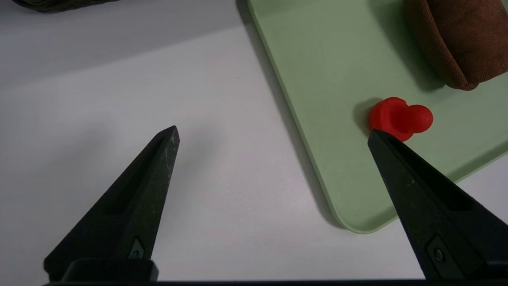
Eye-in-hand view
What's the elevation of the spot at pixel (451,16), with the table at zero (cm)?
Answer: It's 5.2 cm up.
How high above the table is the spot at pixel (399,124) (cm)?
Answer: It's 2.7 cm up.
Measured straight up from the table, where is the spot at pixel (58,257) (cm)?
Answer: It's 14.8 cm up.
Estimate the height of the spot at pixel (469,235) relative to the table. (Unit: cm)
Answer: Its height is 16.9 cm.
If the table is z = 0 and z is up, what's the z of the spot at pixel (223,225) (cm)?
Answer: It's 0.0 cm up.
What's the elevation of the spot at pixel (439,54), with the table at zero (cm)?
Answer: It's 3.4 cm up.
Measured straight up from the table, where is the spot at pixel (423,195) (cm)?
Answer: Its height is 15.5 cm.
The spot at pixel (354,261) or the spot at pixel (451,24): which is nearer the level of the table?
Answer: It's the spot at pixel (354,261).
